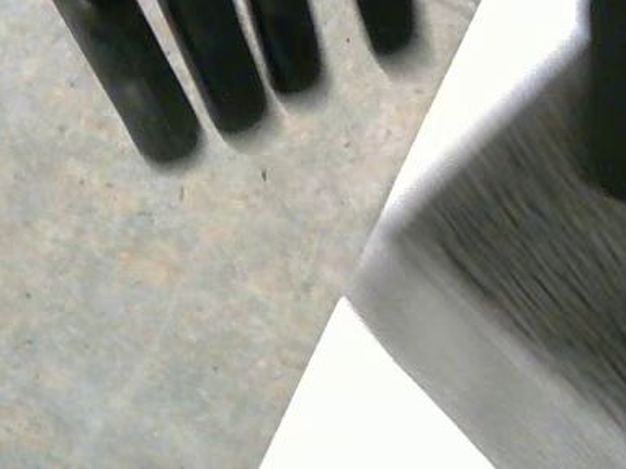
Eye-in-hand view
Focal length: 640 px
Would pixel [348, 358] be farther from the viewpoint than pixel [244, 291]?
no

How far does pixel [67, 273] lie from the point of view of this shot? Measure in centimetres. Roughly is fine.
around 50 centimeters

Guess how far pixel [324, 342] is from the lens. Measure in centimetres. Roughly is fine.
around 51 centimeters

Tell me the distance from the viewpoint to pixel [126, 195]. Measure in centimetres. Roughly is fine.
around 50 centimeters

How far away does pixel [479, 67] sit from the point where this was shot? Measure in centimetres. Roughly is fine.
around 44 centimeters

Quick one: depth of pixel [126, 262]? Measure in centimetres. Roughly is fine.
around 51 centimeters

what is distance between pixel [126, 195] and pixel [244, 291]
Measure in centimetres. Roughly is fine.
around 12 centimeters

